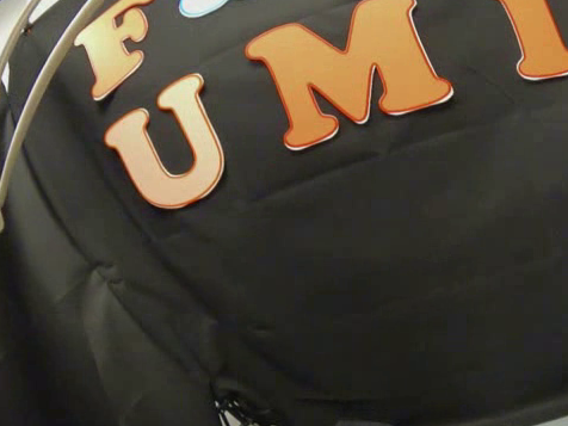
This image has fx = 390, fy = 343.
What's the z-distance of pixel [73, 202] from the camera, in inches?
The camera is 39.7 inches from pixel [73, 202].
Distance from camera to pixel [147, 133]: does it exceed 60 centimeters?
yes
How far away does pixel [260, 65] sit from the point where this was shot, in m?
Maybe 0.822 meters.
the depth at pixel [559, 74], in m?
It's 0.638 meters away.
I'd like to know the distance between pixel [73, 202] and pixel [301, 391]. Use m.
Looks like 0.947 meters.
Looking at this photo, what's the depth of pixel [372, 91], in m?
About 0.768 meters from the camera.
